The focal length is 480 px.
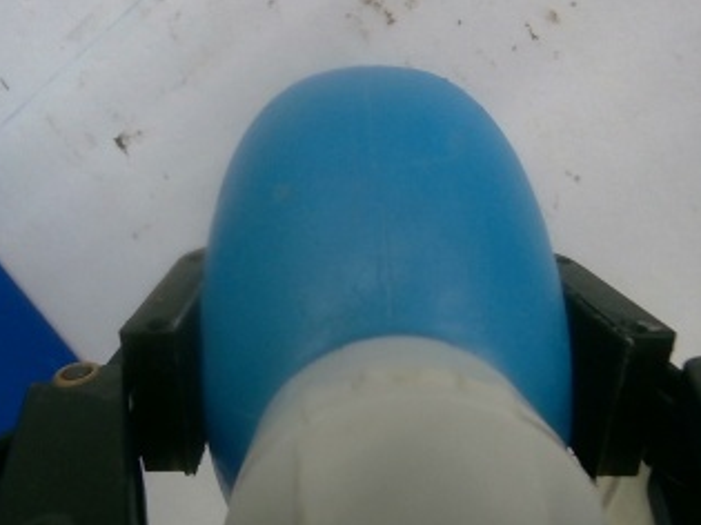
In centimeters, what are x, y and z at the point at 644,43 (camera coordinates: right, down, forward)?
(12.5, -9.3, 21.1)

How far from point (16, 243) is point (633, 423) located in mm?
250

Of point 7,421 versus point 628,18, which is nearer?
point 7,421

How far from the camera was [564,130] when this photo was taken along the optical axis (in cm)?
21.7

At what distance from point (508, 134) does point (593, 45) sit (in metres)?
0.050

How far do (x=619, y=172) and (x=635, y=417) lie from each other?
6.87 inches

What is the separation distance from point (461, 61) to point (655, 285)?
13.7cm

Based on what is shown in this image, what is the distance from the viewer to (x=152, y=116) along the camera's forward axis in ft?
0.695

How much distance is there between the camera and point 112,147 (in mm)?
214

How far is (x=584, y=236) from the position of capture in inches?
8.89

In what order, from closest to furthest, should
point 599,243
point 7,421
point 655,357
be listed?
point 655,357 < point 7,421 < point 599,243

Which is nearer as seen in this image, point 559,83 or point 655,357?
point 655,357

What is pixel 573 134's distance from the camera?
217 millimetres

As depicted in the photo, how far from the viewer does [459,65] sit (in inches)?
8.32

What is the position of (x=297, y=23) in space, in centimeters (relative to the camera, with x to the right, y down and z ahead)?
(-2.3, -10.3, 20.7)

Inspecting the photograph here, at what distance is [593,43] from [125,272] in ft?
0.763

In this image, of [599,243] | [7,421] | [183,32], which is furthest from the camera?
[599,243]

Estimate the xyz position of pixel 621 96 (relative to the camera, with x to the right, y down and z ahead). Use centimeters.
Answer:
(11.7, -7.2, 21.5)

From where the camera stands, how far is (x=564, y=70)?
8.37 inches

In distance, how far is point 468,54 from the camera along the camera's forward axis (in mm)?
211

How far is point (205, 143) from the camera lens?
0.214 m

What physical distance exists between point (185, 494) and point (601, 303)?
9.33 inches
